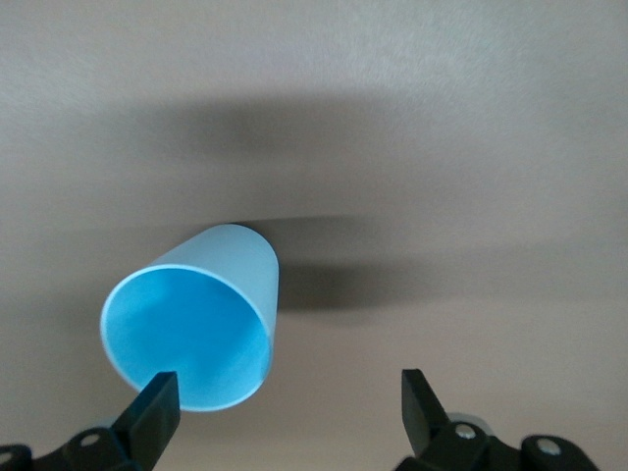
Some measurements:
Tell me if the surface at (580, 150) is nearer to the camera than 0.1 meters.
Nope
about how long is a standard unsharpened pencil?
a standard unsharpened pencil is about 19 centimetres long, or roughly 7.5 inches.
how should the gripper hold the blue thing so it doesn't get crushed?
grip it gently by the sides
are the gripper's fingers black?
yes, they're black
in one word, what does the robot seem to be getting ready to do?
grasping
